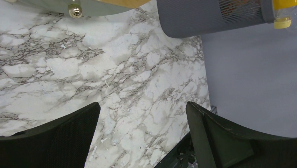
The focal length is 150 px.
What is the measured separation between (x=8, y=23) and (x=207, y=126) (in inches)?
12.80

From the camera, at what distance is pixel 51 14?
0.930ft

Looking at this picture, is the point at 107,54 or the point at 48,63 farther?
the point at 107,54

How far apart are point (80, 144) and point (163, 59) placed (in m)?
0.45

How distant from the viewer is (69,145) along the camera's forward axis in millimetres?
92

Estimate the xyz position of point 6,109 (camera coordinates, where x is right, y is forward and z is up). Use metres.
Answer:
(-0.226, 0.238, -0.038)

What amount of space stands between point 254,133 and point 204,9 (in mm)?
413

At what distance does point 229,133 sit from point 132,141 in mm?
384

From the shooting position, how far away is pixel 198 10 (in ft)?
1.37

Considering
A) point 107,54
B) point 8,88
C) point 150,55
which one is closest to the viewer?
point 8,88

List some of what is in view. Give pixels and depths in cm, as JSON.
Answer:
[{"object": "bin wall", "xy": [210, 17], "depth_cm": 41.0}, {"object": "shiny knob", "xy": [75, 10], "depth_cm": 25.4}]

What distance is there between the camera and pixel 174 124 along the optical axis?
1.866ft

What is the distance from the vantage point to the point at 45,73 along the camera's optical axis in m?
0.28

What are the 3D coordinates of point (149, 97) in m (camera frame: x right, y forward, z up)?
(0.000, 0.477, -0.036)

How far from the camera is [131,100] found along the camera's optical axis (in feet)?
1.39

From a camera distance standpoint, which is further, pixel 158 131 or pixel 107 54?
pixel 158 131

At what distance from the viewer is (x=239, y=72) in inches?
28.59

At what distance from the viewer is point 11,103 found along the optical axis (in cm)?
24.1
